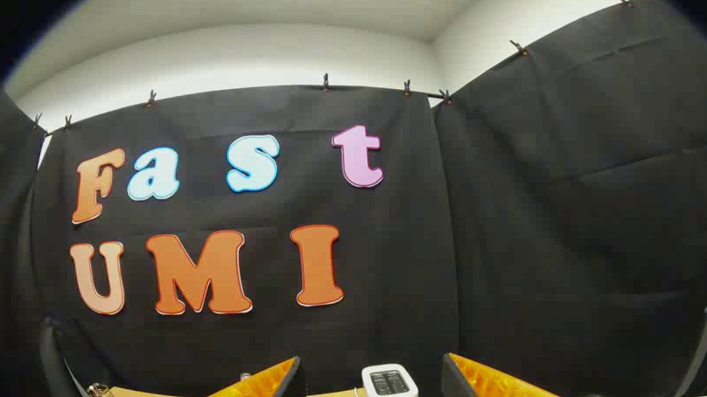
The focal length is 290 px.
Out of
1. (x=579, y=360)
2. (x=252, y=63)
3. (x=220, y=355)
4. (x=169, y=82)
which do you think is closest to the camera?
(x=579, y=360)

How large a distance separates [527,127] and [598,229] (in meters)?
0.438

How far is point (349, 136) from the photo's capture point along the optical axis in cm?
107.6

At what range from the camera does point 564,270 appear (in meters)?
0.570

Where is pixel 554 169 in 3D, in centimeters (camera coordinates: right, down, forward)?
(57.3, -11.9, 65.8)

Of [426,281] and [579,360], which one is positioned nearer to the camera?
[579,360]

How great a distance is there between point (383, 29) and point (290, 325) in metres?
2.350

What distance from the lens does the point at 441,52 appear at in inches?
72.16

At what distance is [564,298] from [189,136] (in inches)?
53.80

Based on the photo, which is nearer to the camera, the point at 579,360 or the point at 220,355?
the point at 579,360

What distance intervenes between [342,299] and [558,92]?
1.051 m

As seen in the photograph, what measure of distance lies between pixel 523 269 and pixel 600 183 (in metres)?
0.374

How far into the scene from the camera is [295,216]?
0.924 m

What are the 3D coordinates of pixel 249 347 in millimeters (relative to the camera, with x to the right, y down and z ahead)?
(-352, 536, 747)

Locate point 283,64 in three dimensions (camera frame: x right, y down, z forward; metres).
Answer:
(-0.452, -0.998, 1.581)

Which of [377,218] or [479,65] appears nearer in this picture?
[377,218]

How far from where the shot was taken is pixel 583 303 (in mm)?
485

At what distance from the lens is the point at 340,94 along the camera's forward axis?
3.763 ft

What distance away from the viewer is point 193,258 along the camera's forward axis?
79.2cm

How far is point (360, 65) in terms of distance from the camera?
1.784 m

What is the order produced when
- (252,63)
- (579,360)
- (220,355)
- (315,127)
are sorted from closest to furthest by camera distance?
(579,360) < (220,355) < (315,127) < (252,63)

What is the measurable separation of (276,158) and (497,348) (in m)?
1.073

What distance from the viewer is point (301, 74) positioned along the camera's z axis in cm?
161.0
